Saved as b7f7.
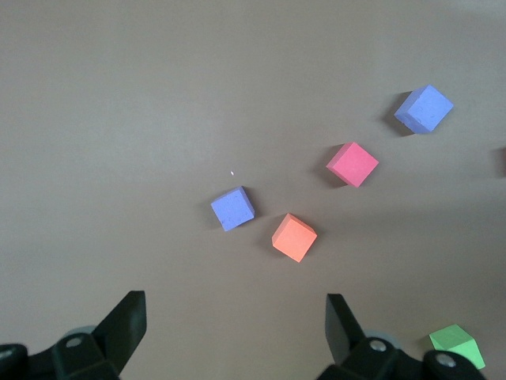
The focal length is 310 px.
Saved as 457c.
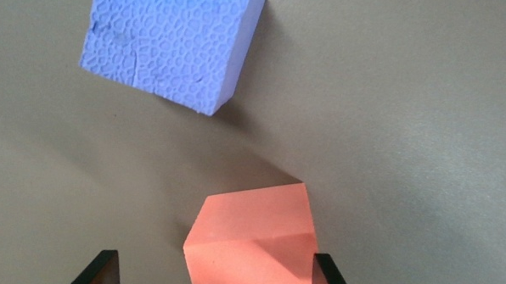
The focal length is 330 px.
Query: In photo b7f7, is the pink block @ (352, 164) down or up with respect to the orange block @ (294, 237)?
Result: up
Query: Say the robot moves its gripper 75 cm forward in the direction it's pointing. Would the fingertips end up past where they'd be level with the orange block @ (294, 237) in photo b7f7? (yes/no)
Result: yes
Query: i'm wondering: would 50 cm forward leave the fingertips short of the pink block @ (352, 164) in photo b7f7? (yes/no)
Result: no
